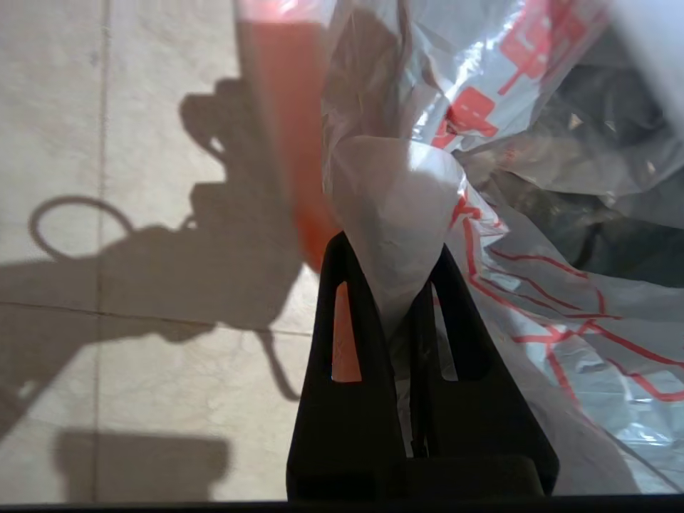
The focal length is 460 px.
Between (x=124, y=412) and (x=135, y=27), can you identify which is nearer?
(x=135, y=27)

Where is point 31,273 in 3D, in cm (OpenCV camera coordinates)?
(-24.4, 1.4, 36.2)

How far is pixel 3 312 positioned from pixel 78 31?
8.81 inches

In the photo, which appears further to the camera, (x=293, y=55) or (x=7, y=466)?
(x=7, y=466)

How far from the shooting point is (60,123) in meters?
0.339

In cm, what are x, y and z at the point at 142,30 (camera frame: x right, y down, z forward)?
(-14.2, -16.0, 32.9)

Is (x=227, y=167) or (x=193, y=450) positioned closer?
(x=227, y=167)

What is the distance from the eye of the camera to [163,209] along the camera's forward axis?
36.0 cm

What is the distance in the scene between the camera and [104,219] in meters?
0.358

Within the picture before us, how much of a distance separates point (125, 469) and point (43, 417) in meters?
0.083

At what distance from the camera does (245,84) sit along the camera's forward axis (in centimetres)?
34.4

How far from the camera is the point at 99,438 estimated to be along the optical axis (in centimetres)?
40.1

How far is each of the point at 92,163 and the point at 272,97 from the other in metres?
0.144

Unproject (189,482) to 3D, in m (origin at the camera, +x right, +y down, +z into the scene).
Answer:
(-0.140, 0.207, 0.419)

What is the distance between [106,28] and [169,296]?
0.201 metres

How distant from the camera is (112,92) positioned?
33.7 centimetres

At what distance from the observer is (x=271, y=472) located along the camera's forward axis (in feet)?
1.395

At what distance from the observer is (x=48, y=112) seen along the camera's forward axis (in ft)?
1.103

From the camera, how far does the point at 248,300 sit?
384 millimetres

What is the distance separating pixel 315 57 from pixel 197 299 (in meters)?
0.210

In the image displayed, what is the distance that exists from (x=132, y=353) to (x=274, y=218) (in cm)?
16.5
